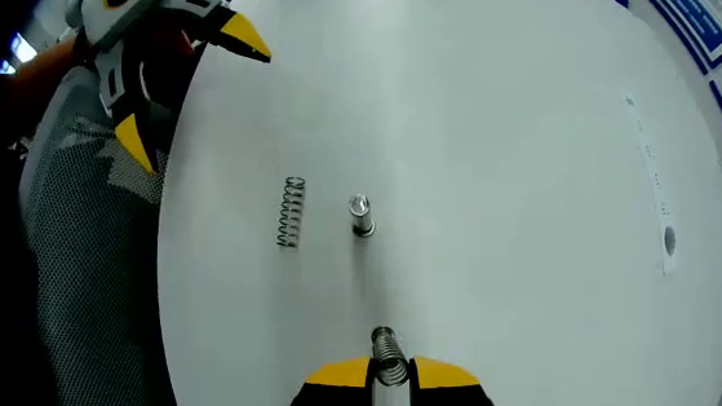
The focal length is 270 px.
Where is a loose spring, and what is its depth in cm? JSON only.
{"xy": [289, 211], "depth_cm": 19.3}
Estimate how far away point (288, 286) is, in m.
0.187
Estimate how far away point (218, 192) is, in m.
0.194
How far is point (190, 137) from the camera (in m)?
0.200
